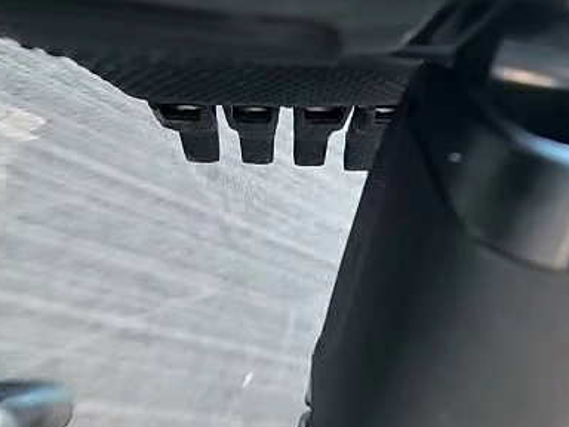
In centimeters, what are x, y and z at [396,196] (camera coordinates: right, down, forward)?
(1.4, -0.2, 5.4)

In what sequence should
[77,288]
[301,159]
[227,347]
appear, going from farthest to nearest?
[227,347] → [77,288] → [301,159]

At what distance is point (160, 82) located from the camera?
3.22 inches

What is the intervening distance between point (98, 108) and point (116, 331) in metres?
0.32

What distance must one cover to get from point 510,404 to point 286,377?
792mm

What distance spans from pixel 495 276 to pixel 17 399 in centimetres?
61.8

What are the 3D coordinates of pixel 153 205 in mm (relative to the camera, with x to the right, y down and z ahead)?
(-199, -13, 672)

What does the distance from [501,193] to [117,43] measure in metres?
0.05

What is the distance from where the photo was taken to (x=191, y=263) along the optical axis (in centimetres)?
70.2

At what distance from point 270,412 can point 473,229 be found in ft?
2.61

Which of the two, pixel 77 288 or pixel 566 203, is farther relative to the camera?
pixel 77 288

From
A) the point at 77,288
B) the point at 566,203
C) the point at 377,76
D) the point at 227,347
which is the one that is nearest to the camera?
the point at 566,203

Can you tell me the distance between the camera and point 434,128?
0.05 m

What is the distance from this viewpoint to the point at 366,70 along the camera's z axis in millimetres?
68

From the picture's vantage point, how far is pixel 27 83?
593 millimetres

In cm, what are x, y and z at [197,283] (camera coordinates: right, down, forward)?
(-13.9, 11.2, 70.3)

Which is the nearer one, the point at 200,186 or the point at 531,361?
the point at 531,361

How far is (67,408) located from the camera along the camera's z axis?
0.56 m

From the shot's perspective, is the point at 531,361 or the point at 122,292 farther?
the point at 122,292

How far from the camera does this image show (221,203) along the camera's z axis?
75.2 cm

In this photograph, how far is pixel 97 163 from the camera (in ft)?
2.07

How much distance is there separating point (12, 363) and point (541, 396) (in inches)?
24.79

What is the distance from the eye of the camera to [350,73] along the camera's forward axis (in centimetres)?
7.0
